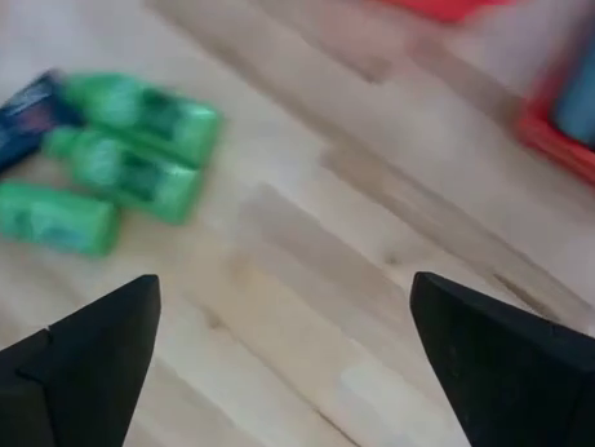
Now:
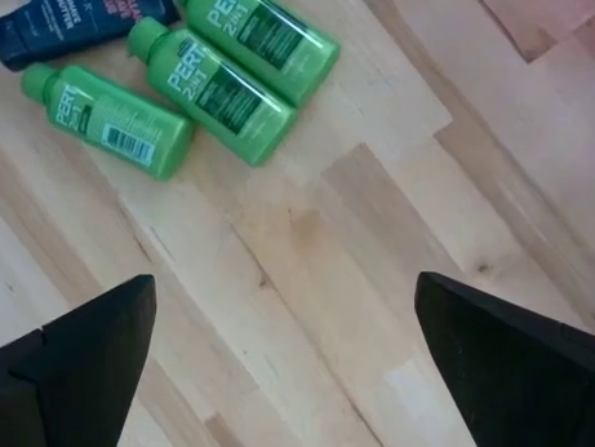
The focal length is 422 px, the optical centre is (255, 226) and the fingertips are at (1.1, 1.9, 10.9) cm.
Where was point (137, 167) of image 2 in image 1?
[77, 252]
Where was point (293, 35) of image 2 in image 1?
[174, 111]
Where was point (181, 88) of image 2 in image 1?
[100, 175]
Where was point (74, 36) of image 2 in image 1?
out of view
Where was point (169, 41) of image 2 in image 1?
[79, 143]
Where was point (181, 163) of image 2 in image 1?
[116, 238]
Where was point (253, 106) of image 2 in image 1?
[158, 176]
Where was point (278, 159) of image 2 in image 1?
[196, 214]
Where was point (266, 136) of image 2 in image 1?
[176, 197]
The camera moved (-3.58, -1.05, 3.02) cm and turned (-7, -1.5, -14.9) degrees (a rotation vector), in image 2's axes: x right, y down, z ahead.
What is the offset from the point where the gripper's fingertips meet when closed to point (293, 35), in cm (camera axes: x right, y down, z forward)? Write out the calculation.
Match in image 1: (174, 111)
Lens distortion: small
With the camera's turn undone = (174, 111) rotated by (7, 1.5, 14.9) degrees = (222, 38)
Shift in x = 222 - 293 = -71 px
Pixels from centre = 222 - 255 = -33 px
Depth = (focal length * move right - pixels from centre * move ahead) / shift = (422 * (-3.58) - (-33) * 3.02) / (-71) = (-1510.76 - (-99.66)) / (-71) = -1411.1 / (-71) = 19.9 cm
Right of the camera = (x - centre x) * depth / focal length = (293 - 255) * 19.9 / 422 = 1.8 cm
Down from the camera = (y - centre y) * depth / focal length = (35 - 226) * 19.9 / 422 = -9.0 cm
Offset = (right, down, depth) - fingertips = (1.8, -9.0, 19.9) - (1.1, 1.9, 10.9) = (0.7, -10.9, 9.0) cm
Is that point where the fingertips would close? no
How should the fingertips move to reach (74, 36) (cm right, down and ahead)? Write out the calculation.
Match in image 1: out of view, so can't triangulate
Depth by eye: about 23.0 cm
Right of the camera = (x - centre x) * depth / focal length = (74 - 255) * 23.0 / 422 = -9.9 cm
Down from the camera = (y - centre y) * depth / focal length = (36 - 226) * 23.0 / 422 = -10.4 cm
Offset = (right, down, depth) - fingertips = (-9.9, -10.4, 23.0) - (1.1, 1.9, 10.9) = (-11.0, -12.3, 12.1) cm
Is that point where the fingertips would close? no
